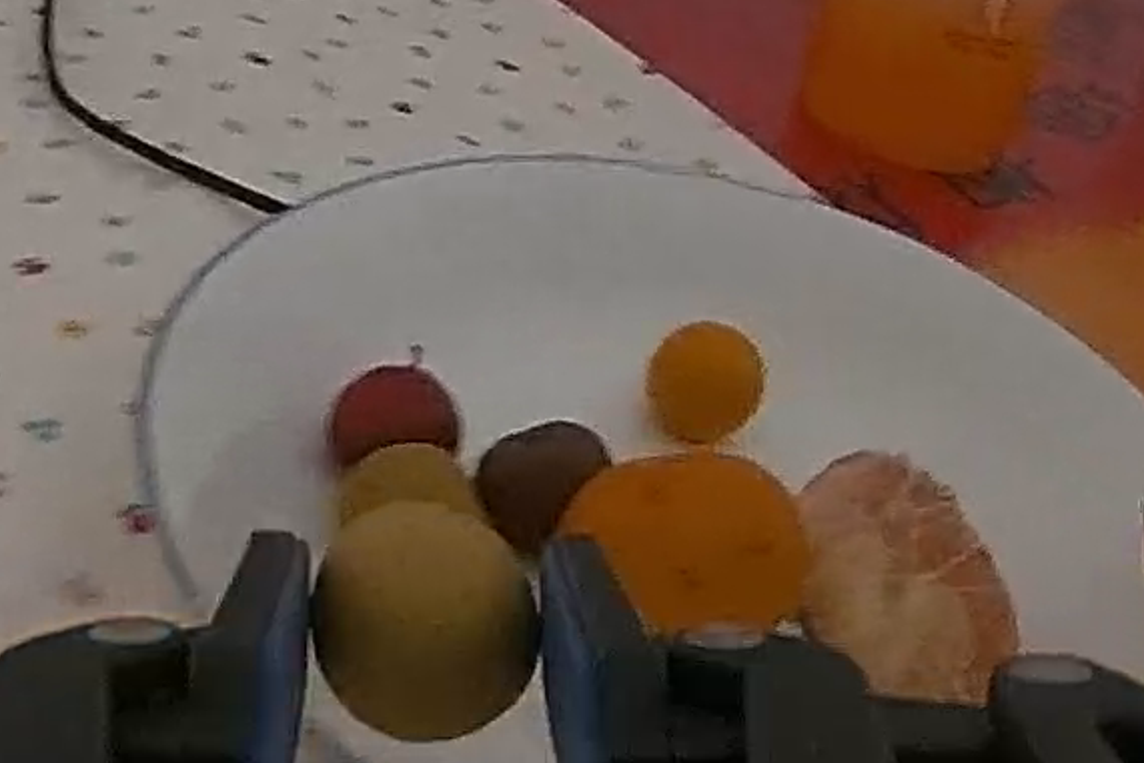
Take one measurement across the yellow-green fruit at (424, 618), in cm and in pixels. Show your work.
Real span ≈ 2.3 cm
Opposite edges: (424, 503), (424, 739)
Span in the image = 739 - 503 = 236 px
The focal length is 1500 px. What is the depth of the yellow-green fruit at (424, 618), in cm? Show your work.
Depth = focal length * real span / span in the image = 1500 * 2.3 / 236 = 14.6 cm
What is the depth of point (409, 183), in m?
0.32
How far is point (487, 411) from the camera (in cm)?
29.9
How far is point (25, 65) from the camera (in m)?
0.42
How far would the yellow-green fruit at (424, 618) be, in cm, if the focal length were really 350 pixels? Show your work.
Depth = focal length * real span / span in the image = 350 * 2.3 / 236 = 3.4 cm
